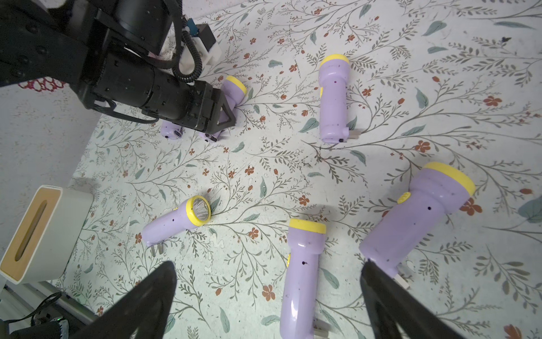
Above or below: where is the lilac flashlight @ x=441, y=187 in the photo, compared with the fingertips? above
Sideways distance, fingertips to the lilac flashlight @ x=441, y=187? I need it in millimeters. 167 millimeters to the right
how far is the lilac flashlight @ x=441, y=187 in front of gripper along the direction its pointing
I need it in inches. about 3.7 inches
